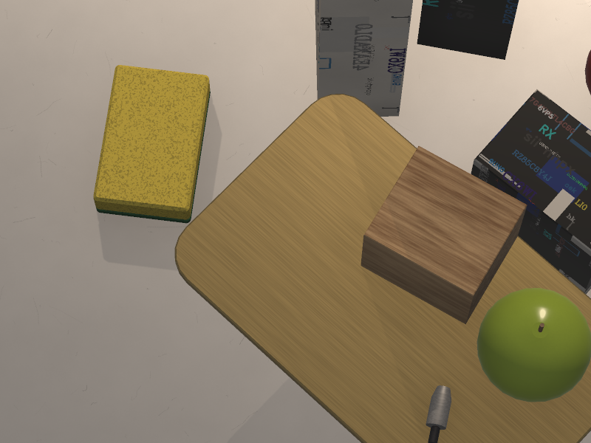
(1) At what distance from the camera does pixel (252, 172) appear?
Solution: ~1.29m
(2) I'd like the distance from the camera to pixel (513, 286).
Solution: ~1.27m
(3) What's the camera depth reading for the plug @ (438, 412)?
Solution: ~1.23m
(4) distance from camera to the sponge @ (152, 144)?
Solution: ~1.36m
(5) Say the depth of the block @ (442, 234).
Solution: ~1.22m
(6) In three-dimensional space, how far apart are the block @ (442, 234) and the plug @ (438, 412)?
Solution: ~0.10m
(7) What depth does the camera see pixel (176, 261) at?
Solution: ~1.27m
